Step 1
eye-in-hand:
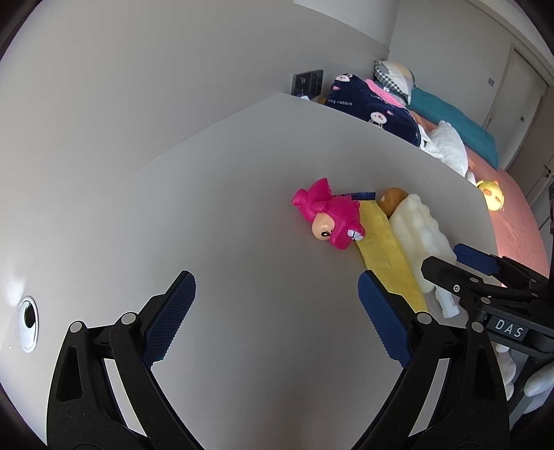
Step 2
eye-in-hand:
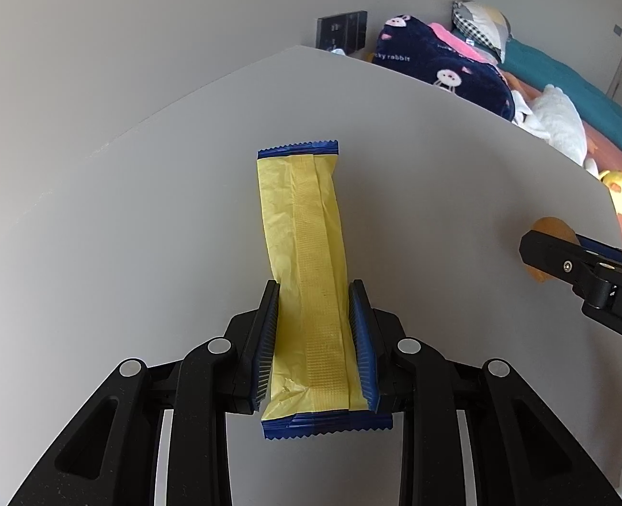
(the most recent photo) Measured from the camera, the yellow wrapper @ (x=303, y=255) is 0.118m away.
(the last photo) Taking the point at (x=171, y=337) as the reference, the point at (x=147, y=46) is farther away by 0.054m.
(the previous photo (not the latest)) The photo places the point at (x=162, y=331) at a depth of 0.069m.
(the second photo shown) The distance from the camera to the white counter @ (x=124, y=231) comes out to 0.162m.
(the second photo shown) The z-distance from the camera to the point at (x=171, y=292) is 0.143m.
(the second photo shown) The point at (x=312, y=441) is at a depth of 0.109m.
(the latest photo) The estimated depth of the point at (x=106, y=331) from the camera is 0.126m.
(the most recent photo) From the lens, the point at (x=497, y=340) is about 0.135m away.
